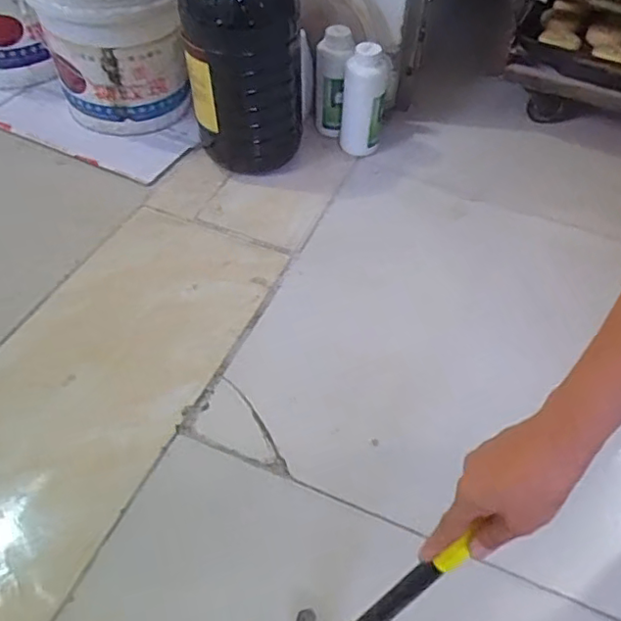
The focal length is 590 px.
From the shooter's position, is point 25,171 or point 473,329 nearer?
point 473,329

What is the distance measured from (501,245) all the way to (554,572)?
506 millimetres

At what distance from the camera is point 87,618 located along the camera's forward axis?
61.6 cm

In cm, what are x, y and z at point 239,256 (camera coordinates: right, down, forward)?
(-10.9, -8.5, 91.9)

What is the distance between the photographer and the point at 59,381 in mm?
773

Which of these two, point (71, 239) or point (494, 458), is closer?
point (494, 458)

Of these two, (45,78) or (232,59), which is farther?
(45,78)

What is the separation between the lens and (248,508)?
0.69 m

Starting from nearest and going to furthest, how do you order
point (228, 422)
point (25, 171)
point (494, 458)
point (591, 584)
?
point (494, 458) → point (591, 584) → point (228, 422) → point (25, 171)

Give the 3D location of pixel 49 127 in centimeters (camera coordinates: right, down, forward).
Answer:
(-47.3, -33.3, 108.9)

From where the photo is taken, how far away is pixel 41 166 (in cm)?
103.8

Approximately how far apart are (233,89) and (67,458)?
0.56 meters

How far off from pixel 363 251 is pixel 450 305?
162 mm

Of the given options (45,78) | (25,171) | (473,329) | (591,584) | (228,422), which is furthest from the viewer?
(45,78)

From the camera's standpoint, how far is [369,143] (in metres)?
1.07

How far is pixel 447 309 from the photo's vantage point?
2.912ft

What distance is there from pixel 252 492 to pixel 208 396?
0.14 m

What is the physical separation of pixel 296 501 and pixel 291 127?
0.59 meters

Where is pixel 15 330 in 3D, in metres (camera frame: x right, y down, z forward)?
(-0.395, 0.025, 0.824)

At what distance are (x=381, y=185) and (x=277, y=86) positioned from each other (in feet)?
0.83

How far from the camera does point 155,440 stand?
72.8cm

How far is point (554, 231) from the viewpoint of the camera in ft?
3.19

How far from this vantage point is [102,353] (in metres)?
0.81
